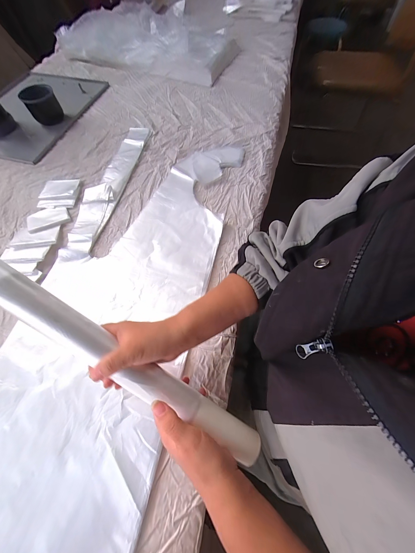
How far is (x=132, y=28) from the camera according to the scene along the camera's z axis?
77.9cm

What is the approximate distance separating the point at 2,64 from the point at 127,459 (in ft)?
5.67

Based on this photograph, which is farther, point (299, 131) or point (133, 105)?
point (299, 131)

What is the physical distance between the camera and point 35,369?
0.33 meters

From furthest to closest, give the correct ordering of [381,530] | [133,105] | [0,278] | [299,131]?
1. [299,131]
2. [133,105]
3. [0,278]
4. [381,530]

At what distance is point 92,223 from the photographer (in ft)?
1.50

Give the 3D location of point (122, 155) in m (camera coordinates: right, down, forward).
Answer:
(-0.226, -0.320, 0.555)

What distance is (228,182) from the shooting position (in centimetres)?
51.7

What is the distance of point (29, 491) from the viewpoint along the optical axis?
0.27 m

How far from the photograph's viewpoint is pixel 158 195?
48.9 centimetres

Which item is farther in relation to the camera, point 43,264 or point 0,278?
point 43,264

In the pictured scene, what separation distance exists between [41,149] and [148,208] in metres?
0.41

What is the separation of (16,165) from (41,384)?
581 millimetres

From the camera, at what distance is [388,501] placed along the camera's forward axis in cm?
12.9

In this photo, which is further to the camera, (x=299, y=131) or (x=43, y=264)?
(x=299, y=131)

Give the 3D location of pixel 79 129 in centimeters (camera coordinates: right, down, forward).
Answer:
(-38.3, -43.8, 62.6)

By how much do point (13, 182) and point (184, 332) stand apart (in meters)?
0.62

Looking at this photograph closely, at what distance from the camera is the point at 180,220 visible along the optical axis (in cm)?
45.4

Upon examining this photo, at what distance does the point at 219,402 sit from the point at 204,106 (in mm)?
807

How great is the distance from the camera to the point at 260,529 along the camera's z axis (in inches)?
7.33

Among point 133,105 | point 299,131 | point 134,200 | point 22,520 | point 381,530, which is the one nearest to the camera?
point 381,530

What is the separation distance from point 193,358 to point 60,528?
0.25m

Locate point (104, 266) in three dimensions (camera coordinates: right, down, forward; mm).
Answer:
(-201, -20, 412)
